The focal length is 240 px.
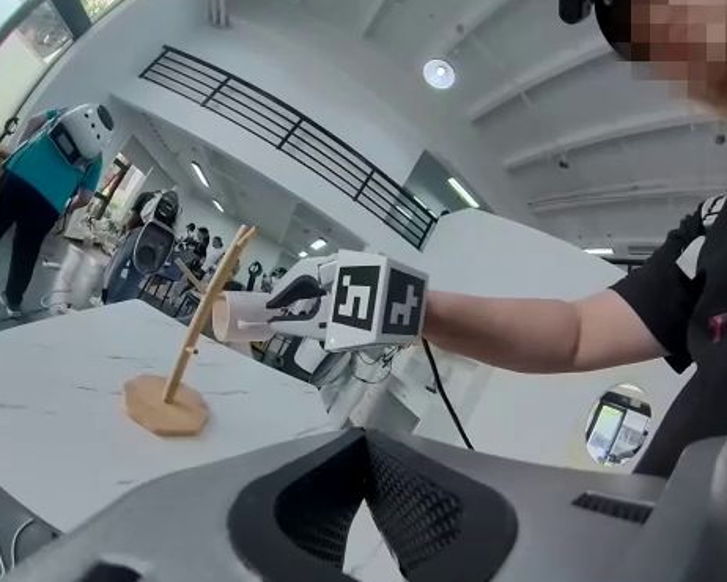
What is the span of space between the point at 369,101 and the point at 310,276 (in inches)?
188.85

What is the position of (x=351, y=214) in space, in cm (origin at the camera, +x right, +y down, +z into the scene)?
(-18.7, -122.5, 374.7)

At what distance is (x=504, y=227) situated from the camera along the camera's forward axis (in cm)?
284.7

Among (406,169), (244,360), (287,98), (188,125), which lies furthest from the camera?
(406,169)

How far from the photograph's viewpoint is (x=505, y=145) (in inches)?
161.85

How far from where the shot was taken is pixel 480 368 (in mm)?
2004

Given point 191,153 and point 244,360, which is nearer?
point 244,360

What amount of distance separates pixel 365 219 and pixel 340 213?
43.2 centimetres

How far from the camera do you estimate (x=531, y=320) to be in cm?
26.8

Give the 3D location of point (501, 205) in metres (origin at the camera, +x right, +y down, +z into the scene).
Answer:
(2.987, -1.921, 4.694)

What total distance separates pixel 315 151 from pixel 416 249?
235.6cm

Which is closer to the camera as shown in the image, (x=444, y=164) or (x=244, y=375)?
(x=244, y=375)

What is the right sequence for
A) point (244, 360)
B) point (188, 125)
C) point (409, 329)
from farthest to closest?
point (188, 125)
point (244, 360)
point (409, 329)

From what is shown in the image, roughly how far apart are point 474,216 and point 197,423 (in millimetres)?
3967

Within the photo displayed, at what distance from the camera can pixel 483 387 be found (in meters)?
2.00

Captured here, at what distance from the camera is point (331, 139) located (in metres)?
3.51

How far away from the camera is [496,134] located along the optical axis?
402.8cm

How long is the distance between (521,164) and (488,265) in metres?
3.15

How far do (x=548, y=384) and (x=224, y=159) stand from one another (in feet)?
16.33

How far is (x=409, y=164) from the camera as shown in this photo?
4.08 meters

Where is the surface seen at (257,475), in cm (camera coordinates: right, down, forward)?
(-3.4, 5.8, 5.9)

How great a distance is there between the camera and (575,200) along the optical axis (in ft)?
12.74
